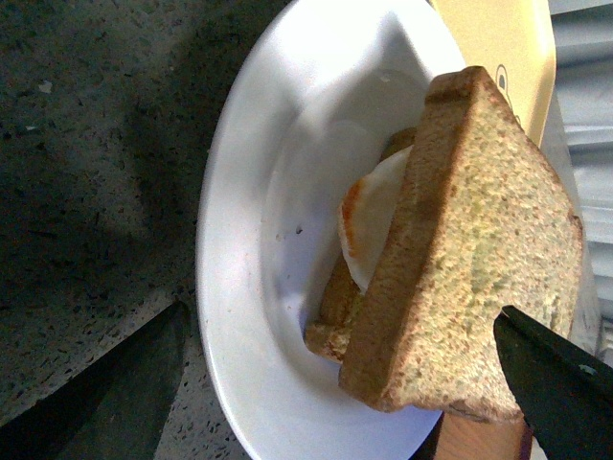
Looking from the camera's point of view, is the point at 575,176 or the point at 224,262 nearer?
the point at 224,262

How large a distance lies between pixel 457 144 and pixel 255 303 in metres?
0.08

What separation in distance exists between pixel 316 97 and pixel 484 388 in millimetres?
123

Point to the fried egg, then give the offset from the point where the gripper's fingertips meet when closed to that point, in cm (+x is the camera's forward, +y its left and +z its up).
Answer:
(369, 220), offset (4.1, -1.5, 2.7)

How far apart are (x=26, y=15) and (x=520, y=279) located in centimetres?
17.8

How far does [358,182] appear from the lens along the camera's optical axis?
0.506ft

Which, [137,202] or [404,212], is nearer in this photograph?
[137,202]

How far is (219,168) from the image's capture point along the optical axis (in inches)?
3.61

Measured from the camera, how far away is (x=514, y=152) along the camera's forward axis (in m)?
0.14

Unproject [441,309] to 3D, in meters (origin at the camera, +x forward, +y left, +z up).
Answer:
(0.120, -0.043, -0.023)

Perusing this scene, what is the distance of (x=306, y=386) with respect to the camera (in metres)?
0.14

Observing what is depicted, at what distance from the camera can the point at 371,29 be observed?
14.0cm

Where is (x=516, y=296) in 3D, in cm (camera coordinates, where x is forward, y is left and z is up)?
(15.2, -8.4, -2.4)

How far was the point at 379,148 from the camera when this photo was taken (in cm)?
18.5

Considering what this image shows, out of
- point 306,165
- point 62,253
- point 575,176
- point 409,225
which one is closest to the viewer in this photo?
point 62,253

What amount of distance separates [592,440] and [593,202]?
2.554 ft

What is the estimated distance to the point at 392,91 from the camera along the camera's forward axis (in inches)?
6.88

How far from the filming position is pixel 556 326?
18.4cm
